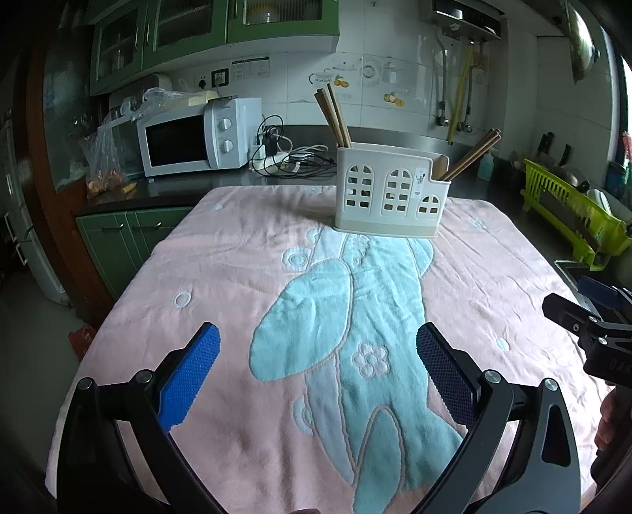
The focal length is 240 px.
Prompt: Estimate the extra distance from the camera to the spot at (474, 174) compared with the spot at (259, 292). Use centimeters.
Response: 64.9

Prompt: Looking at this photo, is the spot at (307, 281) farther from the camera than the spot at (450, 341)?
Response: yes

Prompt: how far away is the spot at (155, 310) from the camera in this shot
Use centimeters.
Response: 25.2

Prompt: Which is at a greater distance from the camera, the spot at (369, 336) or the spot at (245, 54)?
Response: spot at (245, 54)

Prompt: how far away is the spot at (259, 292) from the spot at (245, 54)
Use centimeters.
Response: 103.6

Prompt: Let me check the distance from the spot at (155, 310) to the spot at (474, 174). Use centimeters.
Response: 125.5

